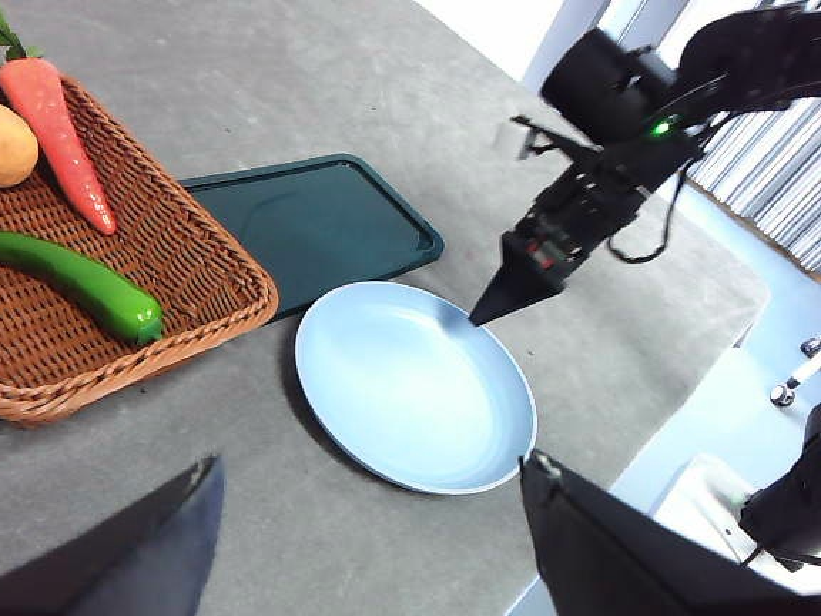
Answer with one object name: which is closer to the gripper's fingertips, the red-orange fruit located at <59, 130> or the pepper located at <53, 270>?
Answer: the pepper
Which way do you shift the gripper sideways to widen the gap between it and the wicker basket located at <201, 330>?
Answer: right
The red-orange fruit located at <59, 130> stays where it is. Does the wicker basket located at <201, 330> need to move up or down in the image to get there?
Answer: up
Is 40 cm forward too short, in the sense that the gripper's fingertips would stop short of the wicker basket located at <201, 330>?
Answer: no
